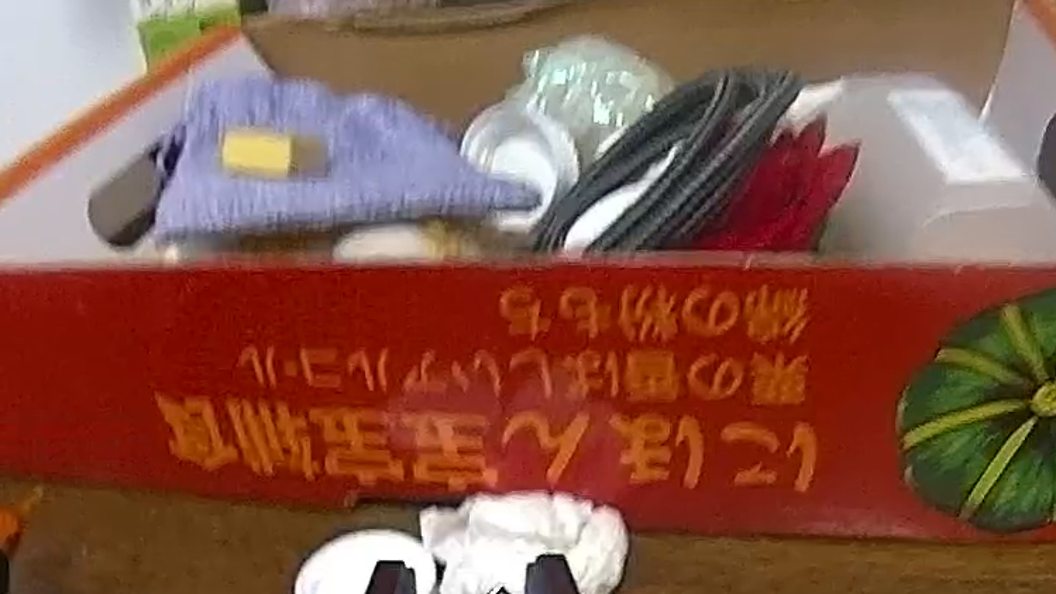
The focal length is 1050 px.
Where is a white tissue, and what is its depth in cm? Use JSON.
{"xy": [485, 542], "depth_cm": 21.3}
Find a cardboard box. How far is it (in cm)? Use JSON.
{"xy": [690, 390], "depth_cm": 20.5}
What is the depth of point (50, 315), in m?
0.25
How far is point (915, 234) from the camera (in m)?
0.22
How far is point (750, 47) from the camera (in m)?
0.38
